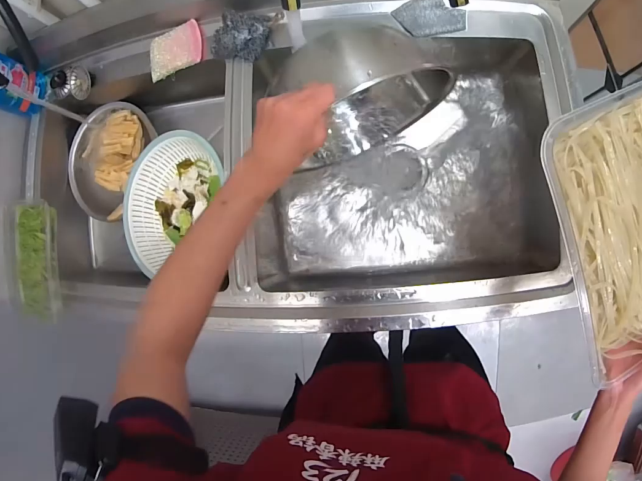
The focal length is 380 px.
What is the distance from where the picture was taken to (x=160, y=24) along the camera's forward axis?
0.583m

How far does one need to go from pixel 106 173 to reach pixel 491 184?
2.779ft

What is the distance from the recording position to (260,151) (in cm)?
35.2

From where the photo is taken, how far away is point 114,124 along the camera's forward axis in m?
0.773

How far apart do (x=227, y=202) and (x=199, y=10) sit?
1.542 ft

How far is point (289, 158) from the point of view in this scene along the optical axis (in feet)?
1.135

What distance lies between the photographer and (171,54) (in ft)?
1.927

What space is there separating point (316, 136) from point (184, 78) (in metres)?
0.605

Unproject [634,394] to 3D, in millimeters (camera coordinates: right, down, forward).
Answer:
(360, 204, 306)

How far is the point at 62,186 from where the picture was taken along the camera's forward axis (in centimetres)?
78.7

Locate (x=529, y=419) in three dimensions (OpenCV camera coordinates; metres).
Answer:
(0.837, 0.788, 1.282)

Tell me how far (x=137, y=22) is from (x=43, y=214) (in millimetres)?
437

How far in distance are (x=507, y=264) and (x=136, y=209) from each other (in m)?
0.799

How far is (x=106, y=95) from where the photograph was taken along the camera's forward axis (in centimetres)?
73.9

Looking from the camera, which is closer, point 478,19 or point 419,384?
point 419,384

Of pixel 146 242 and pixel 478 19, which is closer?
pixel 478 19

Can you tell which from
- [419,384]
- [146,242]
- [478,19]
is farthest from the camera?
[146,242]

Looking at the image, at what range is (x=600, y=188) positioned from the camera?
0.291 metres

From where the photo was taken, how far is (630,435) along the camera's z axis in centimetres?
104.1

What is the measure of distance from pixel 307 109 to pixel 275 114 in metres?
0.031

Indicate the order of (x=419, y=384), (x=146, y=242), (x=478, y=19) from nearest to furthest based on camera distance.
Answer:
1. (x=419, y=384)
2. (x=478, y=19)
3. (x=146, y=242)

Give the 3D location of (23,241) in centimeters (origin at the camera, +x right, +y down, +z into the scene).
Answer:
(-68.2, 3.1, 66.3)
